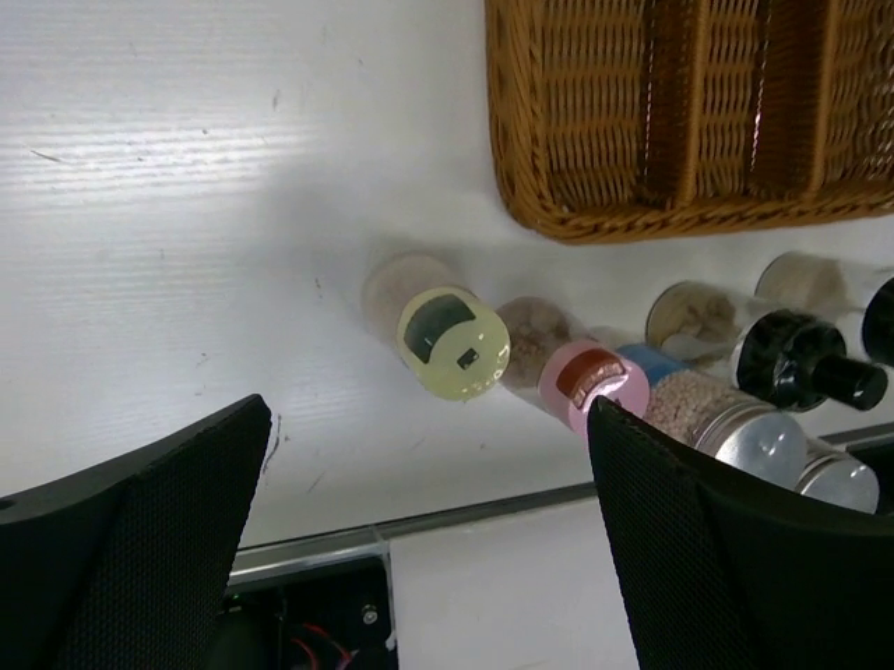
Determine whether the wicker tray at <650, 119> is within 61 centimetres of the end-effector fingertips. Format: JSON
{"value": true}

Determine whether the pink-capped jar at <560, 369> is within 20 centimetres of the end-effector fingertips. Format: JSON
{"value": true}

